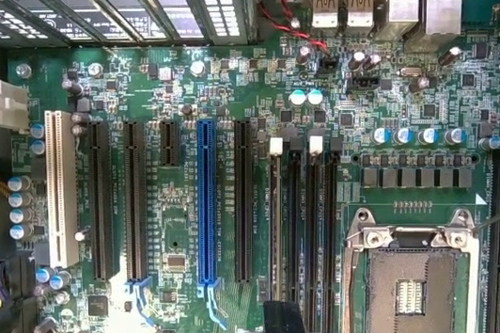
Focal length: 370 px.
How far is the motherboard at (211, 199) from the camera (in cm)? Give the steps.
Real size ≈ 27.1 cm
Edges: (13, 210), (491, 185)
Size in pixels = sqrt((491 - 13)^2 + (210 - 185)^2) = 479 px
Depth = focal length * real size / size in pixels = 370 * 27.1 / 479 = 20.9 cm
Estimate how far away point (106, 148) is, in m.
0.209
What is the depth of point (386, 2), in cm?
17.9
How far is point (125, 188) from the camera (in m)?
0.210
